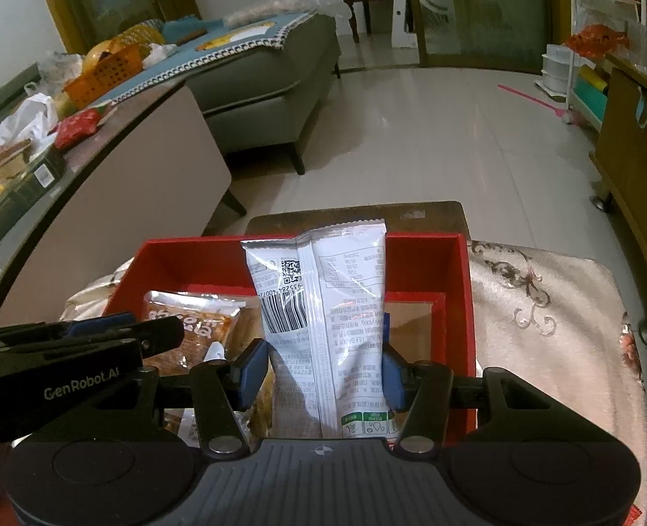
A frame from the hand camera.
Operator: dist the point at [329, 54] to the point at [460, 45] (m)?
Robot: 0.765
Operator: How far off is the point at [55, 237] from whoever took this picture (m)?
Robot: 0.320
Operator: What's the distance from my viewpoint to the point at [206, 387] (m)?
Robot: 0.080
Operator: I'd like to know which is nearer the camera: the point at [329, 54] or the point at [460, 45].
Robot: point at [329, 54]
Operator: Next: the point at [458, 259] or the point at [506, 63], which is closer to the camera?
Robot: point at [458, 259]
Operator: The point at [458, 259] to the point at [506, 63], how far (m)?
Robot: 1.643
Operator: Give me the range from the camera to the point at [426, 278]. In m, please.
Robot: 0.244
